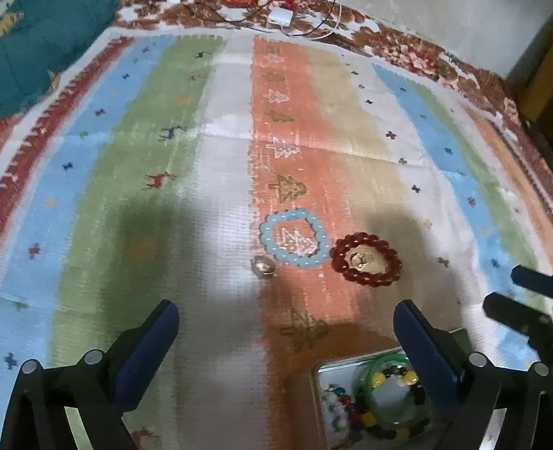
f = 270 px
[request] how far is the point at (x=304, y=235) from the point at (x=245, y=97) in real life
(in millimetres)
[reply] Around 252mm, point to point.
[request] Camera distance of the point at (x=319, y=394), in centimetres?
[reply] Estimated at 12.8cm.
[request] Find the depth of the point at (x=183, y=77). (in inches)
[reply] Depth: 15.3in.
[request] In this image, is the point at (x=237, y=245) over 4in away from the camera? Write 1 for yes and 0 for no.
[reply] 1
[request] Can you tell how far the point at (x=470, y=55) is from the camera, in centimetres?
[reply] It's 79.6cm away.
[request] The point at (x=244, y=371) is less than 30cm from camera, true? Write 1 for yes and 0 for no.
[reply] 1
